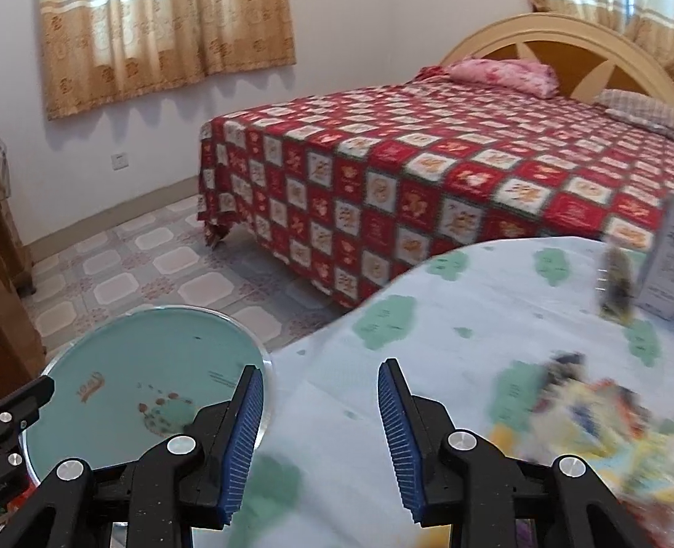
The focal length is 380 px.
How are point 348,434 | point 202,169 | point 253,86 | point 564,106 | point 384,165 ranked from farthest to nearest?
1. point 253,86
2. point 564,106
3. point 202,169
4. point 384,165
5. point 348,434

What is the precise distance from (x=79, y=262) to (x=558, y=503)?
6.619ft

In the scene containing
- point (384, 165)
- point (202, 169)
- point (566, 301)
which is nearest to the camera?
point (566, 301)

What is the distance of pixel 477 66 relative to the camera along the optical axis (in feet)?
6.206

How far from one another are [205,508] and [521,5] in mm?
2824

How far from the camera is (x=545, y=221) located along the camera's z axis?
0.525 m

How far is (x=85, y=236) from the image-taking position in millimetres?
1782

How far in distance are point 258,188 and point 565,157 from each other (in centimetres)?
88.4

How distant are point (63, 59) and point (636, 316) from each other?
216.4 centimetres

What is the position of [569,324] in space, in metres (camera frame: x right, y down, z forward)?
(0.211, 0.044, 0.296)

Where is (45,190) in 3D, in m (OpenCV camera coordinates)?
(-1.513, -0.444, 1.519)

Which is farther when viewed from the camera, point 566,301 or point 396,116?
point 396,116

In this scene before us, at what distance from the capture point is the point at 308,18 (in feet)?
7.056

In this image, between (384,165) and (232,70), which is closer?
(384,165)

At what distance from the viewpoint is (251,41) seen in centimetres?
194.9

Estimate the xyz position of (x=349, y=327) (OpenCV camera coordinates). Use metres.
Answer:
(0.010, 0.042, 0.296)

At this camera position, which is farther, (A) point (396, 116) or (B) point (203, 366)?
(A) point (396, 116)

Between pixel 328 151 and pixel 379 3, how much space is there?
249.0 centimetres

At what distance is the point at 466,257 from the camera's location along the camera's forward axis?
37.6 cm

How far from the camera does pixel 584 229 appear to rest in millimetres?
479

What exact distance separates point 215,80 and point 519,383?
226.7cm

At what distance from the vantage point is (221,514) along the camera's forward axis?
6.1 centimetres

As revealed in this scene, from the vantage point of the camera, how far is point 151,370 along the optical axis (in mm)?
370
